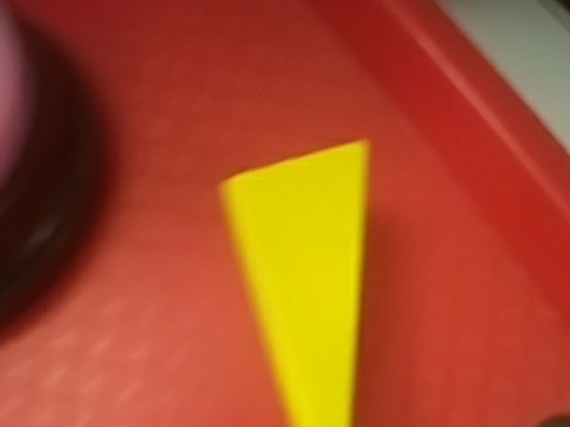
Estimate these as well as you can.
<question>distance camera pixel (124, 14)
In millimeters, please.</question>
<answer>154</answer>
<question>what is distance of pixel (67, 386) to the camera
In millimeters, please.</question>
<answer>117</answer>
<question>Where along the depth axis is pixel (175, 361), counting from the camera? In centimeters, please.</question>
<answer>11.9</answer>
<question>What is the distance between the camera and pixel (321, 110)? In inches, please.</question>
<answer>5.6</answer>
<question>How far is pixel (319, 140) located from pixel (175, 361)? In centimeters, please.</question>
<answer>6.1</answer>
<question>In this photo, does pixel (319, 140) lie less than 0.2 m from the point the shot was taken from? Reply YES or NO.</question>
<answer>YES.</answer>
